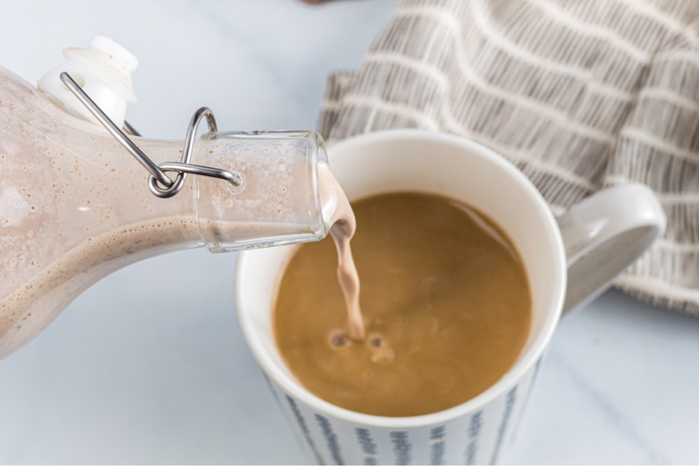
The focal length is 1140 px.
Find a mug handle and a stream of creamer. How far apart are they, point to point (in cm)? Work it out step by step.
Mug handle: at (607, 238), depth ≈ 33.2 cm
Stream of creamer: at (343, 246), depth ≈ 33.0 cm
Offset in the image plane ≈ 7.7 cm
Depth offset = 33.2 - 33.0 = 0.2 cm
Straight-line distance = √(offset in the image plane² + depth offset²) = √(7.7² + 0.2²) = 7.7 cm
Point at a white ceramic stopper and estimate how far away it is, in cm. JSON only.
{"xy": [95, 79], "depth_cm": 29.9}
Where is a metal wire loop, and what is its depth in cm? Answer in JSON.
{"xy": [145, 160], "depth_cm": 27.0}
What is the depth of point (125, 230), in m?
0.29
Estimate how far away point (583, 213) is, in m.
0.34
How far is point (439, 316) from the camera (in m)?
0.35
